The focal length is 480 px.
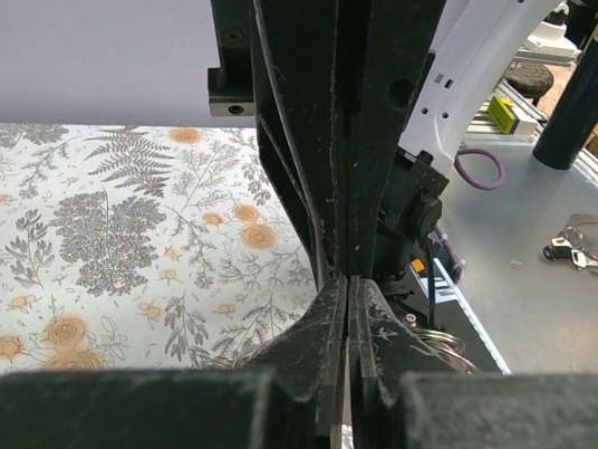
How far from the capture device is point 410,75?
129 millimetres

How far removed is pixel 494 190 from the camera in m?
0.682

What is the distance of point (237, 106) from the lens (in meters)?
0.191

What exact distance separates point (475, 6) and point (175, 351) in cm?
38.3

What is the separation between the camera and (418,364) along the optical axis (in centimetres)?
8.0

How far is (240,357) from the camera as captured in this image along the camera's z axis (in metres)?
0.414

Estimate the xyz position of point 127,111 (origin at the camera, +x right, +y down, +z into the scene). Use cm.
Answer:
(-22.8, -15.3, 68.1)

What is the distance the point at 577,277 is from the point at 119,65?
634 mm

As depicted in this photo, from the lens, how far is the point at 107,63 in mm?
636

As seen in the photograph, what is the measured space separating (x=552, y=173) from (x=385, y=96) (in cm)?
73.7

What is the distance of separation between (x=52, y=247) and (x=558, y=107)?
735 mm

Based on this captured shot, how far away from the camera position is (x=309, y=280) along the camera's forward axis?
1.622 ft

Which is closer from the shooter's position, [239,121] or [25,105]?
[25,105]

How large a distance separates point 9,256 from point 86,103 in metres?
0.269

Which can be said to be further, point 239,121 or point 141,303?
point 239,121

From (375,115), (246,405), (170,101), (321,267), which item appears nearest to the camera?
(246,405)

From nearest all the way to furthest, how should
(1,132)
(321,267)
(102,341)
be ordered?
(321,267) < (102,341) < (1,132)

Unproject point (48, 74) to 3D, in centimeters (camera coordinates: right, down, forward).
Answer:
(-30.3, -18.4, 62.8)

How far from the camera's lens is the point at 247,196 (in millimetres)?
586

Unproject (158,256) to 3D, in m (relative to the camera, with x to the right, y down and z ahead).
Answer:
(-0.135, 0.031, 0.492)

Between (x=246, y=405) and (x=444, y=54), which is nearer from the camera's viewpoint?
(x=246, y=405)

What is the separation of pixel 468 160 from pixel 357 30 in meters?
0.669

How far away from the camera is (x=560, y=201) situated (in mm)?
687
